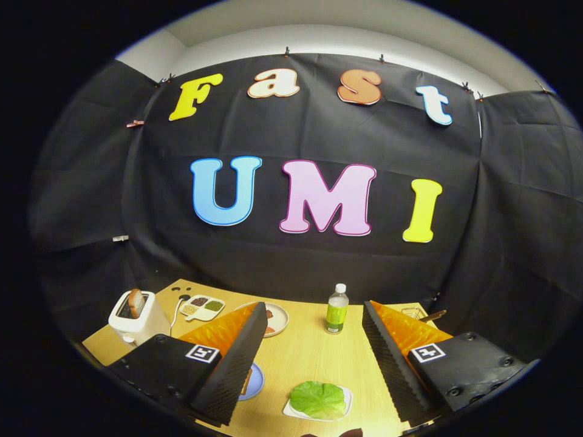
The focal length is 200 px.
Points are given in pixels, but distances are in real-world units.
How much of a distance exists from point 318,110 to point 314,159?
260 millimetres

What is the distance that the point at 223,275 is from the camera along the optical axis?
87.5cm

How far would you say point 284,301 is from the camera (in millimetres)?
777

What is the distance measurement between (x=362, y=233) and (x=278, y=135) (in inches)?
22.64

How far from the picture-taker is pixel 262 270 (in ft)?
2.727

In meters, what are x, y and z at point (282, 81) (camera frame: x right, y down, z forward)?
(-0.077, -0.751, 0.736)

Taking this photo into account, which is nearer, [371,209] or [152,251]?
[371,209]

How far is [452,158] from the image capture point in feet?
2.179

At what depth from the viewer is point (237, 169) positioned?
0.792m

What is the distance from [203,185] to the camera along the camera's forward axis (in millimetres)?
827

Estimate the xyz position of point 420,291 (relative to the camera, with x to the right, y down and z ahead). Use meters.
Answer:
(0.605, 0.399, 0.745)

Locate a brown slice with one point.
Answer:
(136, 301)

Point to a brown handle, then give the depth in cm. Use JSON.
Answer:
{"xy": [433, 316], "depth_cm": 44.6}

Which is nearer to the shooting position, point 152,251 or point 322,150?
point 322,150

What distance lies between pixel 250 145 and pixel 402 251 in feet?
2.707

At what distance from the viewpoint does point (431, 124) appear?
66.4 centimetres

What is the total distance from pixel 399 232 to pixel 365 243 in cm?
15.5

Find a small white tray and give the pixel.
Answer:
(348, 402)

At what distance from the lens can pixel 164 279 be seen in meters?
0.976

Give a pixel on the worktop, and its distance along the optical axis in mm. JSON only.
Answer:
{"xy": [308, 355], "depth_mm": 440}

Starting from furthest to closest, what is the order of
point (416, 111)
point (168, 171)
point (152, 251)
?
point (152, 251) > point (168, 171) > point (416, 111)
